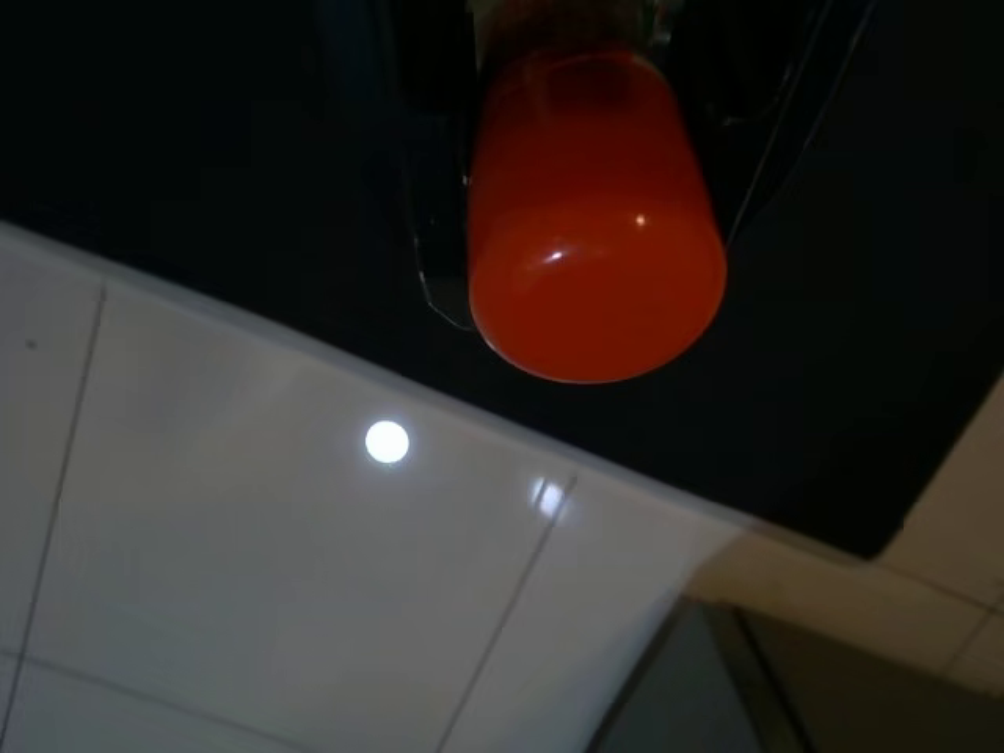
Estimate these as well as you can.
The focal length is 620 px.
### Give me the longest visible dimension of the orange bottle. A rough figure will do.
approx. 4 cm

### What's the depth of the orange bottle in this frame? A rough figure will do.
approx. 6 cm

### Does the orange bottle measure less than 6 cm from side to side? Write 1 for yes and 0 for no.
1

